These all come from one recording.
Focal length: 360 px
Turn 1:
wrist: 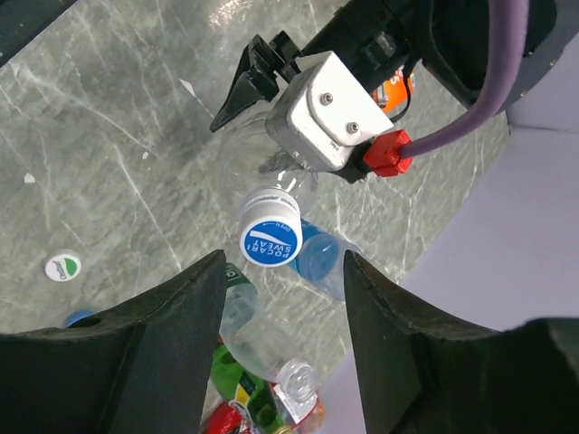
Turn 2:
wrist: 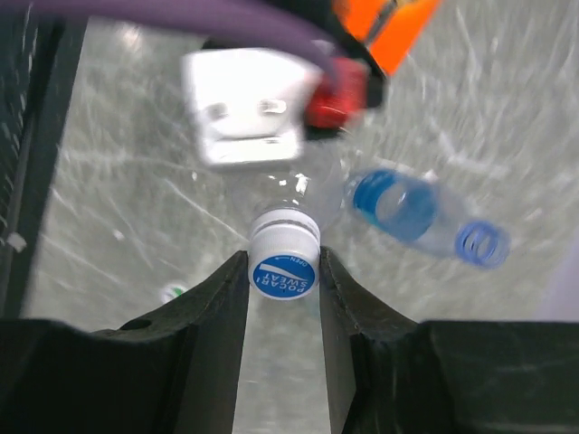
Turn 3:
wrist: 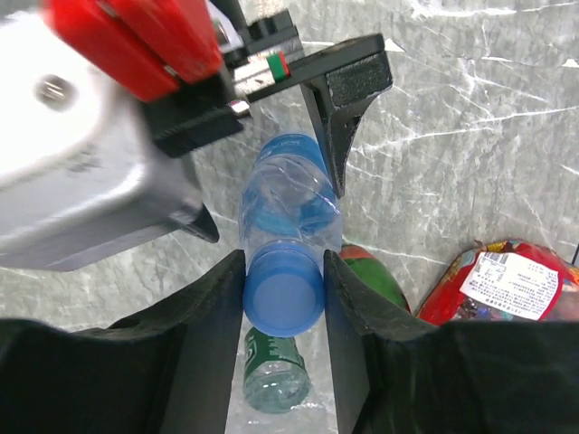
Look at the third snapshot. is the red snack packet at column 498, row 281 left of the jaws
No
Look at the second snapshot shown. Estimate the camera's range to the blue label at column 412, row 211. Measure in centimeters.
Depth: 30 centimetres.
